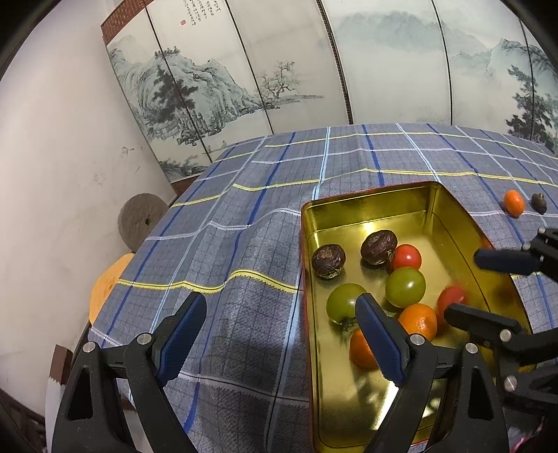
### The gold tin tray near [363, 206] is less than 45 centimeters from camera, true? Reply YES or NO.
YES

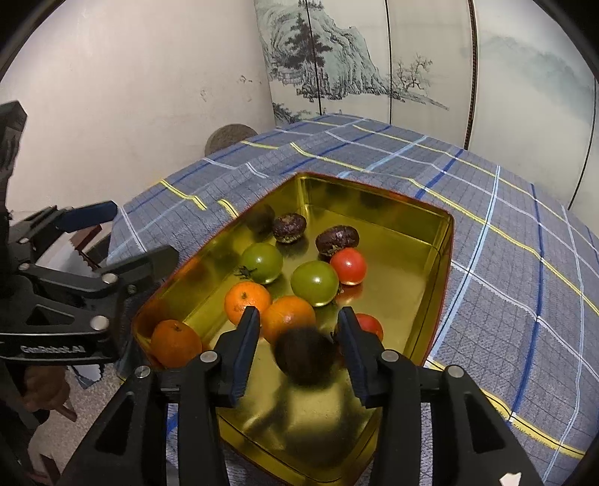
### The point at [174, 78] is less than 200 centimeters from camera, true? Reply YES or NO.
YES

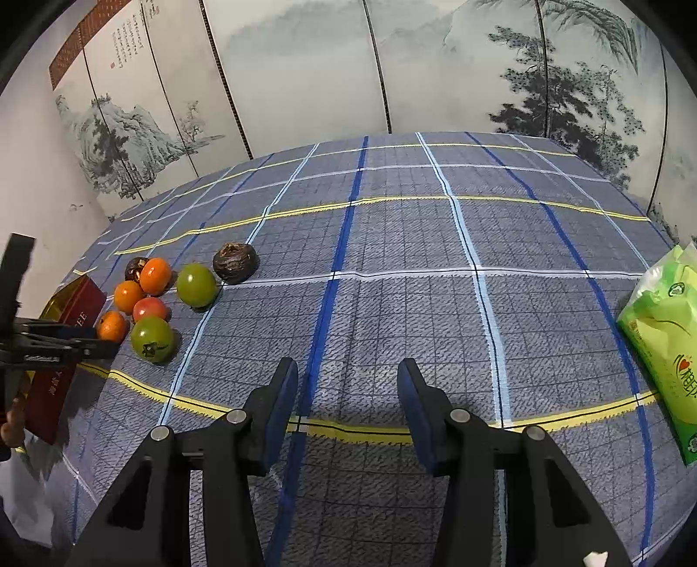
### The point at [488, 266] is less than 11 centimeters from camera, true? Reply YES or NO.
NO

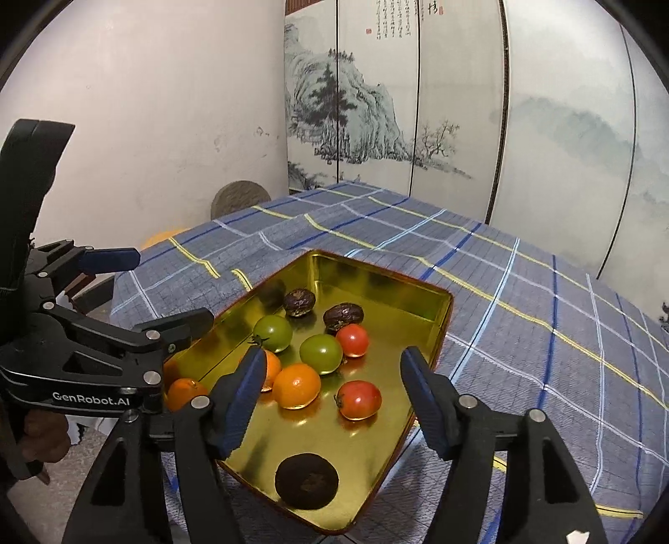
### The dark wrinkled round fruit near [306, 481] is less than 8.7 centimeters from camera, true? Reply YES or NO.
NO

